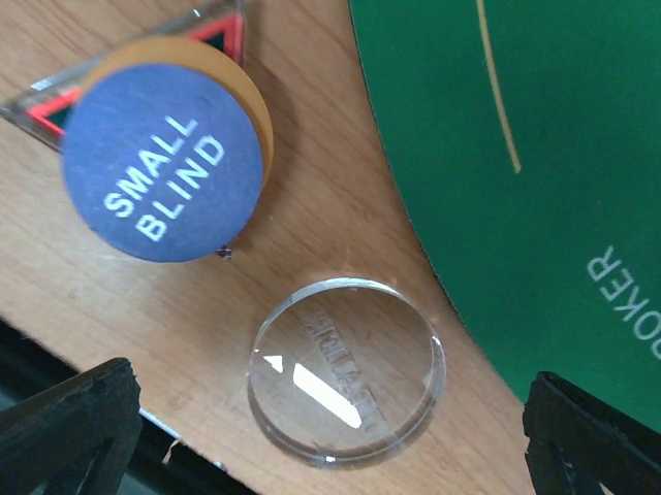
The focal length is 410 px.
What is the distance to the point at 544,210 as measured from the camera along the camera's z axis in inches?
4.84

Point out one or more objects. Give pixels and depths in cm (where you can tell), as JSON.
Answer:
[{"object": "orange chip", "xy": [253, 98], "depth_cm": 9.9}, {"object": "clear disc", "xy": [346, 371]}, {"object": "red-edged triangle", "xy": [219, 29], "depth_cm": 10.4}]

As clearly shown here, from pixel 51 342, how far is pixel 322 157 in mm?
97

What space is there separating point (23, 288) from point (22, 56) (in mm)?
63

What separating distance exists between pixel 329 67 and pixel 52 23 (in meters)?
0.074

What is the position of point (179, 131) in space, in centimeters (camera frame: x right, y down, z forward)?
(-3.6, -2.7, 9.5)

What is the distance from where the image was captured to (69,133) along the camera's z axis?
93 millimetres

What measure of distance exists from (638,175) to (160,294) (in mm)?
150

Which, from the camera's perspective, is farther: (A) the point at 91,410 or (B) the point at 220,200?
(B) the point at 220,200

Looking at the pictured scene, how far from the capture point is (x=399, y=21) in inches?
4.33

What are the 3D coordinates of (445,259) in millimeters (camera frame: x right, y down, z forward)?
(35, 4, 123)

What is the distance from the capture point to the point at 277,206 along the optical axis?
4.65 inches

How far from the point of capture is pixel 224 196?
0.099m

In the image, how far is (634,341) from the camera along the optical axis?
0.134 metres

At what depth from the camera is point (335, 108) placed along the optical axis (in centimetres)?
11.5

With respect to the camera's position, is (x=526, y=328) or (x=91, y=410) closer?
(x=91, y=410)

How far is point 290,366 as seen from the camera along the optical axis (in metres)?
0.127

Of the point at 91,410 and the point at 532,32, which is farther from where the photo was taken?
the point at 532,32
